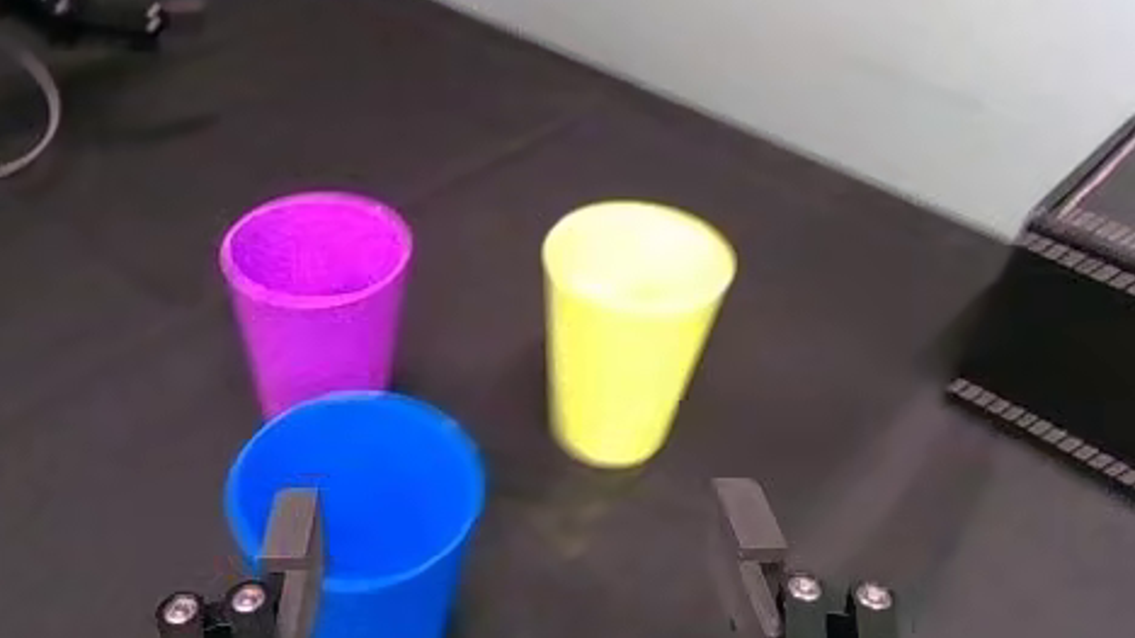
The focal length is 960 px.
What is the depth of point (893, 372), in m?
0.41
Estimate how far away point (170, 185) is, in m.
0.50
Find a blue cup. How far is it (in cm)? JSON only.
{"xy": [394, 466], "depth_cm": 27.6}
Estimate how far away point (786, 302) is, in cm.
44.7
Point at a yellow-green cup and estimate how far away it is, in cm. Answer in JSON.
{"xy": [636, 272], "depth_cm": 36.4}
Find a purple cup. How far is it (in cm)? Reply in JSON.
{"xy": [314, 265], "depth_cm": 36.1}
